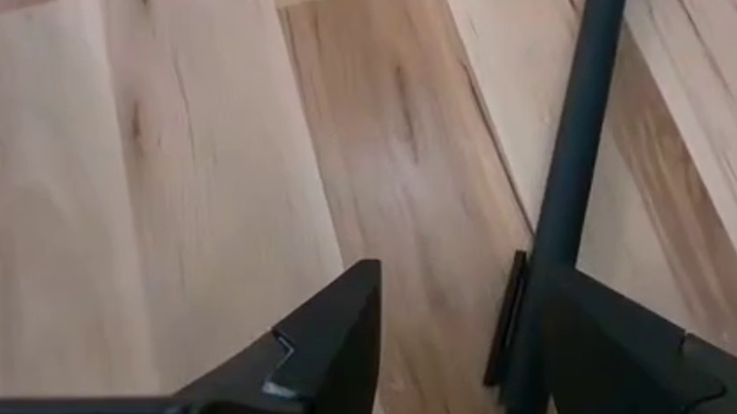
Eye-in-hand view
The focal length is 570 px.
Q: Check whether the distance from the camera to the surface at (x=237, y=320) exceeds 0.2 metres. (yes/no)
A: no
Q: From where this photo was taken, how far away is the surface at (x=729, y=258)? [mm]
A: 124 millimetres
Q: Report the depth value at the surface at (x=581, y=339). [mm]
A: 80 millimetres
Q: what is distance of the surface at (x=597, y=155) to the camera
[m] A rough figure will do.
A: 0.13 metres
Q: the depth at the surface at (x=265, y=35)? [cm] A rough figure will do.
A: 15 centimetres
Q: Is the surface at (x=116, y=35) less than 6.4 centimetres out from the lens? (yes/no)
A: no
